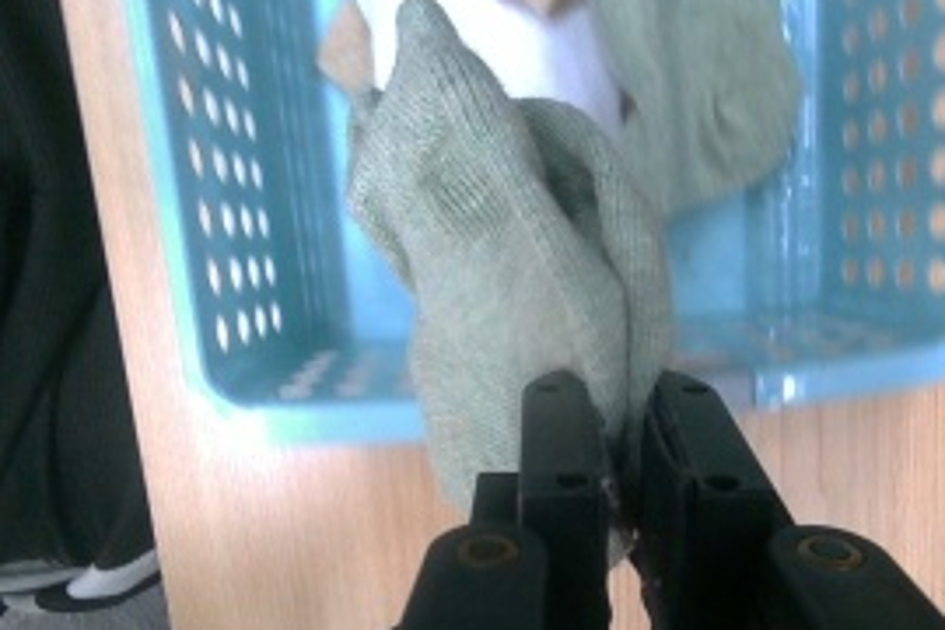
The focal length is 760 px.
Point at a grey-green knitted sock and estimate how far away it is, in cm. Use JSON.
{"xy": [691, 29], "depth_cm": 22.7}
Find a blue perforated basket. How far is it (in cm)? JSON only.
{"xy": [834, 264], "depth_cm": 26.7}
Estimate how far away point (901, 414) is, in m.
0.298
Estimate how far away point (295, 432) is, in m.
0.189
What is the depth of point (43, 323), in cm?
28.8
